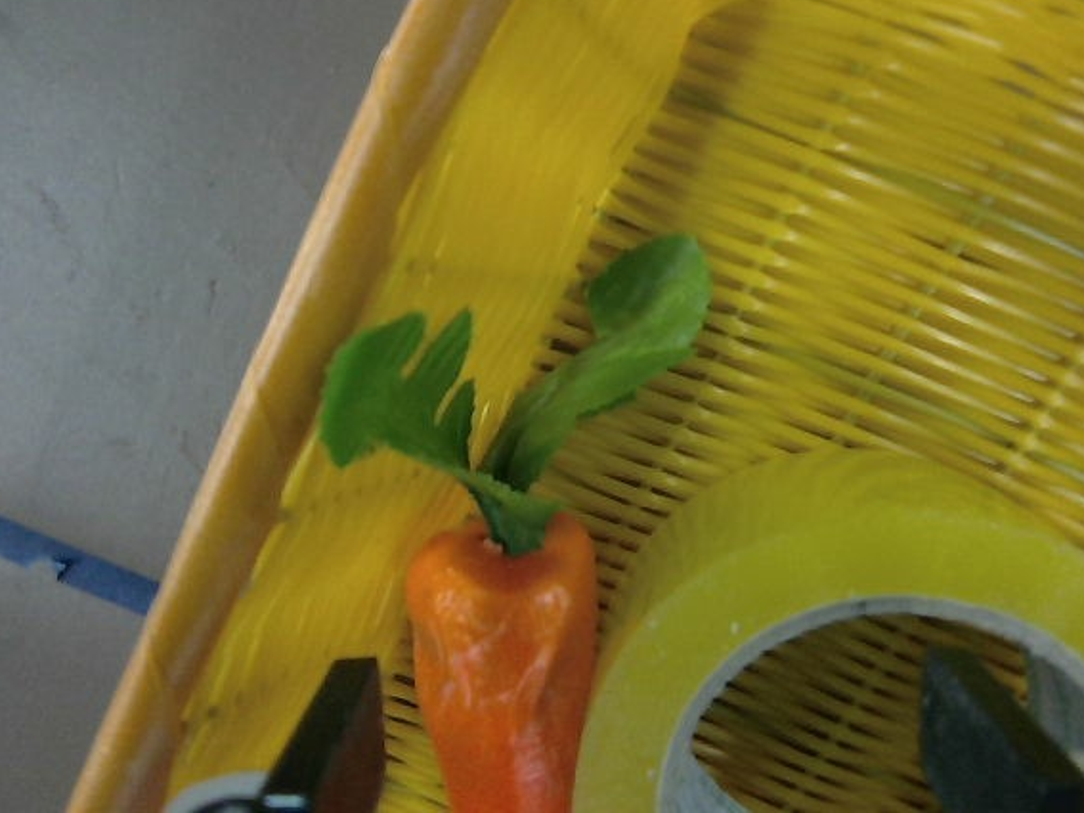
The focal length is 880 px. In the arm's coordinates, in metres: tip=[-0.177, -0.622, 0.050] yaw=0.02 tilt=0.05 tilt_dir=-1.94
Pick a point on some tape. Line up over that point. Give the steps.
Tape: pixel (802, 544)
Going straight down, the gripper lands at: (646, 680)
Gap right in the image ≈ 0.026 m
Gap up in the image ≈ 0.029 m
Image right, in the arm's axes = (cos(yaw), sin(yaw)) = (cos(0.02), sin(0.02)) = (1.000, 0.020)
Image up, in the arm's axes = (-sin(yaw), cos(yaw)) = (-0.020, 1.000)
Move = gap right · image right + gap up · image up = 0.026 · (1.000, 0.020) + 0.029 · (-0.020, 1.000) = (0.025, 0.030) m
New position = tip + move = (-0.177, -0.622) + (0.025, 0.030) = (-0.152, -0.592) m
Length of the move = √(0.025² + 0.030²) = 0.039 m
Lined up before the move (within 0.02 m)? 0.039 ≥ 0.02, so no
